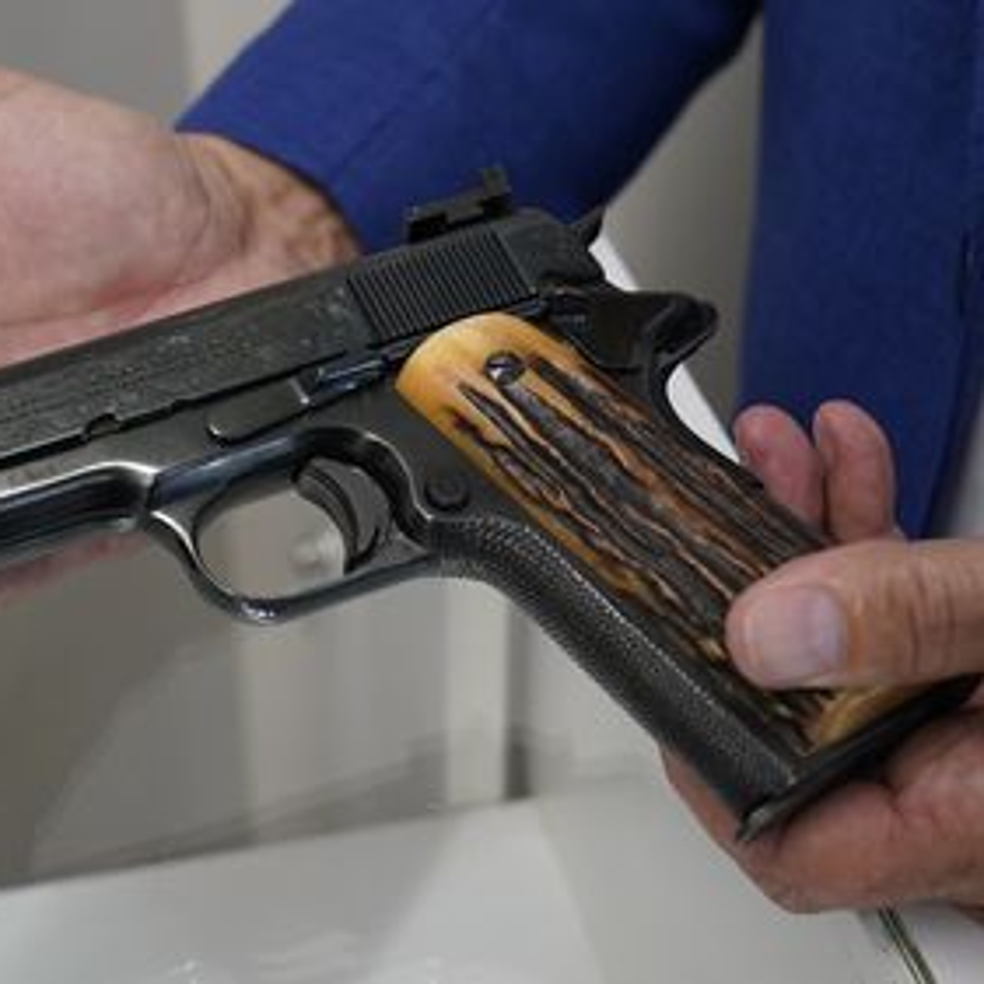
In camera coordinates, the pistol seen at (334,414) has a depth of 46.8 centimeters.
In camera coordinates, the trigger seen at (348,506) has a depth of 46.6 centimeters.
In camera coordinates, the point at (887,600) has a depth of 39.1 centimeters.
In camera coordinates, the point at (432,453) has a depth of 45.7 centimeters.
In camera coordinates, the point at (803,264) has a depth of 56.9 centimeters.
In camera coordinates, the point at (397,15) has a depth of 57.7 centimeters.
